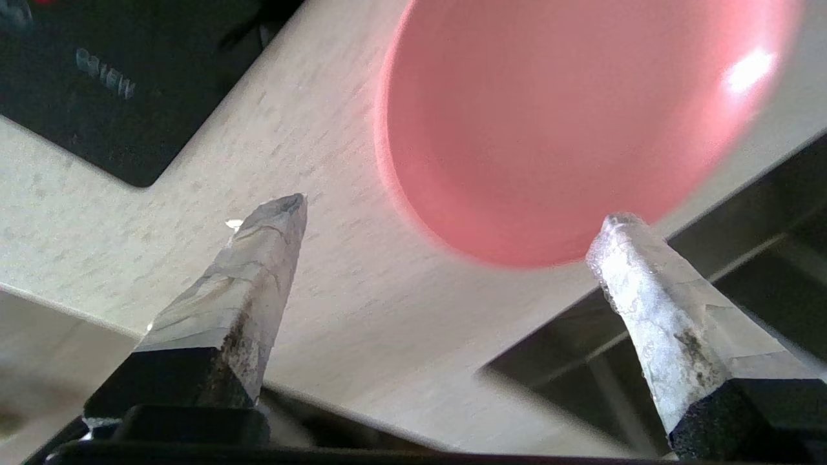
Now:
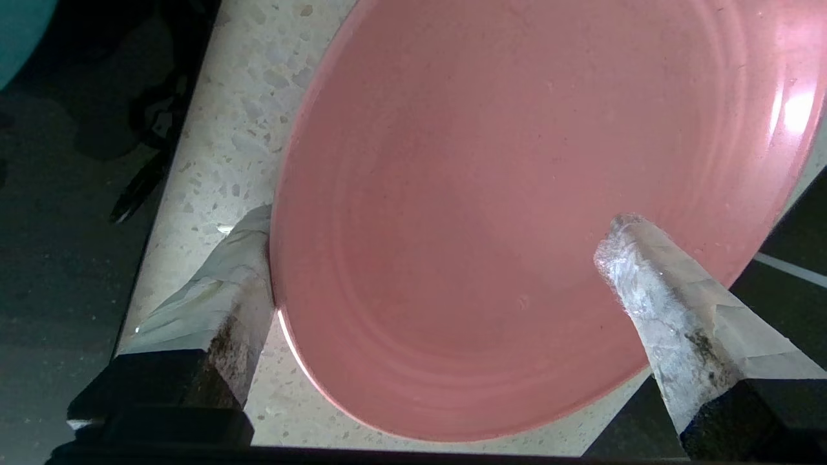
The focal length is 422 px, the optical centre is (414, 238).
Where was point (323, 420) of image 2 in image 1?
[338, 205]
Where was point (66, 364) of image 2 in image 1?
[210, 55]
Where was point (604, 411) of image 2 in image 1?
[529, 323]
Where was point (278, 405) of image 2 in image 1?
[315, 173]
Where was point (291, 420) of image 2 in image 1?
[317, 192]
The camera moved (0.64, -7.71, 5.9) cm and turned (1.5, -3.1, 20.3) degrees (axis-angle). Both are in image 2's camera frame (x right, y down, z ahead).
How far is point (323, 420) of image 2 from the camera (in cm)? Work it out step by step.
Match in image 1: (338, 205)
Lens distortion: small
Corrected for the turn = (338, 205) rotated by (-1.5, 3.1, -20.3) degrees = (356, 240)
Disparity in y = 240 - 420 = -180 px
Pixels from centre = 240 - 238 = 2 px
Depth = (focal length · move down - pixels from centre · move ahead) / disparity = (422 · (-7.71) - 2 · 5.9) / (-180) = (-3253.62 - 11.8) / (-180) = -3265.42 / (-180) = 18.1 cm
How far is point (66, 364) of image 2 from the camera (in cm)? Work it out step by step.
Match in image 1: (210, 55)
Lens distortion: small
Corrected for the turn = (210, 55) rotated by (-1.5, 3.1, -20.3) degrees = (192, 147)
Disparity in y = 147 - 364 = -217 px
Pixels from centre = 147 - 238 = -91 px
Depth = (focal length · move down - pixels from centre · move ahead) / disparity = (422 · (-7.71) - (-91) · 5.9) / (-217) = (-3253.62 - (-536.9)) / (-217) = -2716.72 / (-217) = 12.5 cm
